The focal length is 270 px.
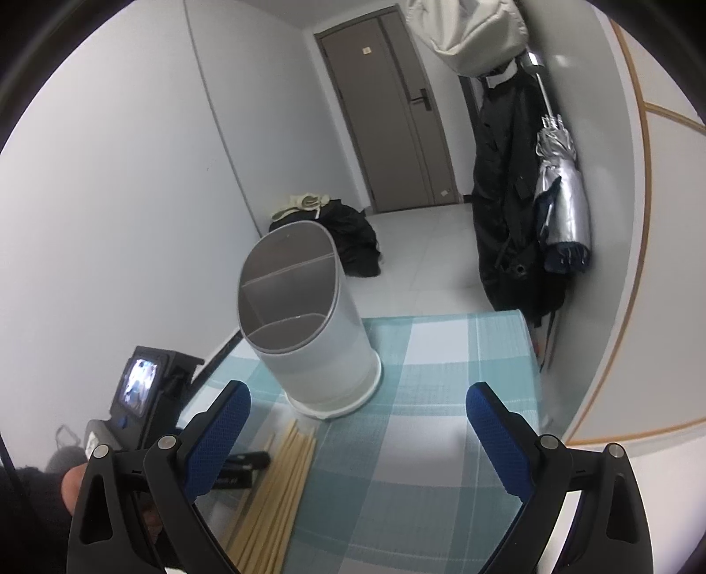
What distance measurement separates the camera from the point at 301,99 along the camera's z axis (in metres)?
1.65

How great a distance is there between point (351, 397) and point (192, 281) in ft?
3.50

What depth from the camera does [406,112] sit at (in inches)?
74.71

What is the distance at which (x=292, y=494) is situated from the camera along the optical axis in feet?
0.64

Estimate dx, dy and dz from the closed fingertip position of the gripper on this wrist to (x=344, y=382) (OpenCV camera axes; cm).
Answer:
(-1.6, 3.5, 12.0)

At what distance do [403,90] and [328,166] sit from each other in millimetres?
963

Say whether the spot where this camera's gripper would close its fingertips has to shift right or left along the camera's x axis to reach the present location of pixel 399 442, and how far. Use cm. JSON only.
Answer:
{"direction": "right", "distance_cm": 3.4}

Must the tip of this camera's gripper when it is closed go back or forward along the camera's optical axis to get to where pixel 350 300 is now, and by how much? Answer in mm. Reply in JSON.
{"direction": "forward", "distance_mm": 117}

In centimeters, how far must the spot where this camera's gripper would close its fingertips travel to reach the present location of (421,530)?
13.7

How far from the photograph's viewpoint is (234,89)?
1.09 m

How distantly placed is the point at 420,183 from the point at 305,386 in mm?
2433

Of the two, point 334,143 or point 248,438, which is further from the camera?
point 334,143

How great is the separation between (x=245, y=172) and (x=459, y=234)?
134.6cm

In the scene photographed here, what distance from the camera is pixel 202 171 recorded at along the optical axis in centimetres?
101.7

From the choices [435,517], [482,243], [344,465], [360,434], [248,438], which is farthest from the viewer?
[482,243]

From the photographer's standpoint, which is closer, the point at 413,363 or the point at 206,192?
the point at 413,363

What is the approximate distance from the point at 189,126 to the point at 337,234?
3.153 feet

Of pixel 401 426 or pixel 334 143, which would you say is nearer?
pixel 401 426

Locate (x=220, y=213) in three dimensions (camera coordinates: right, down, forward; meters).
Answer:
(-0.675, -0.442, 1.142)

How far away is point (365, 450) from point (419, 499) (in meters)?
0.07

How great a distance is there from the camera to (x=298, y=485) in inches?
7.99

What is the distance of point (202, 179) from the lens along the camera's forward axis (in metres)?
1.02

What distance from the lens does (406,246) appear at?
1694 mm

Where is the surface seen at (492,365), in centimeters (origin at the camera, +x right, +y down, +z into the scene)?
(13.9, 6.3, 25.9)

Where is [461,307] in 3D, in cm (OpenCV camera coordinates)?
(40.4, 0.6, 103.4)

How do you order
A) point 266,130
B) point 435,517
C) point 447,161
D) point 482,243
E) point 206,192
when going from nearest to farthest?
point 435,517, point 482,243, point 206,192, point 266,130, point 447,161

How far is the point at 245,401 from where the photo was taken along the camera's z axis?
0.10 m
